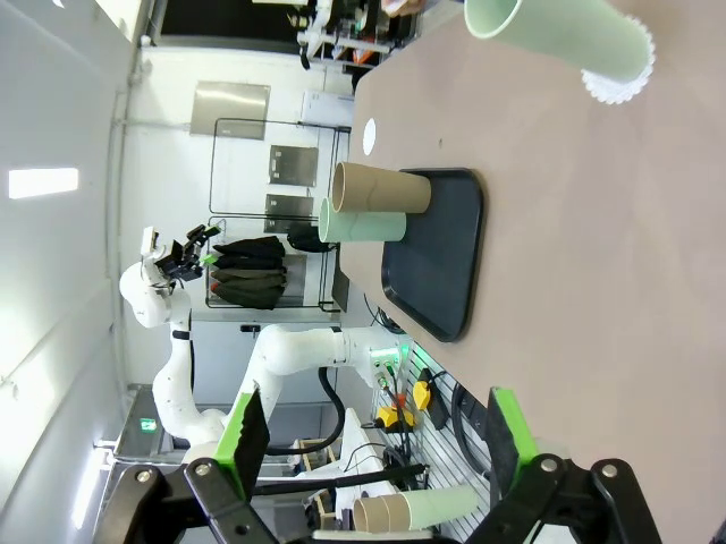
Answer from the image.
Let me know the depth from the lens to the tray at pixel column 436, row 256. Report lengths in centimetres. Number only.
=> 67.4
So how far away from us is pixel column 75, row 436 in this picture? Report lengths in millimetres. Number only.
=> 2658
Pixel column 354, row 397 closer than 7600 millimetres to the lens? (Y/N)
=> Y
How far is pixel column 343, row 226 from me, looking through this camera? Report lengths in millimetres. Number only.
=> 737
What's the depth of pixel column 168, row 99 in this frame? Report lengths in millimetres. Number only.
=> 3696
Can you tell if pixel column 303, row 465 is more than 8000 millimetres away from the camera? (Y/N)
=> N
